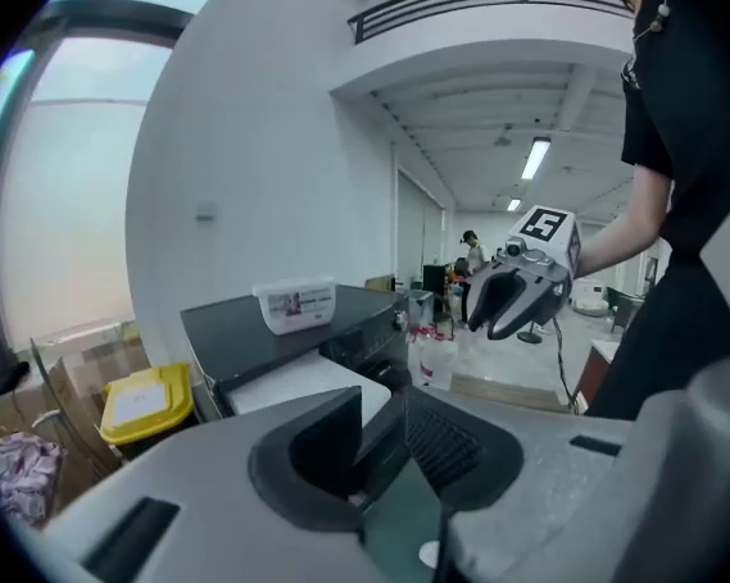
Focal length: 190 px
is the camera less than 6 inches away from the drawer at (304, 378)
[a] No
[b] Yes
a
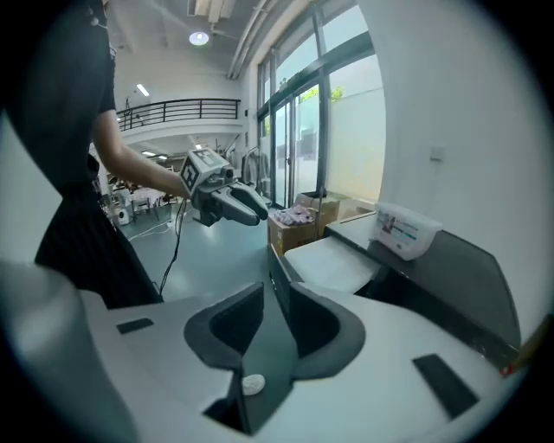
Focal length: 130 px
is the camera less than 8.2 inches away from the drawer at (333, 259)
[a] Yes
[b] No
b
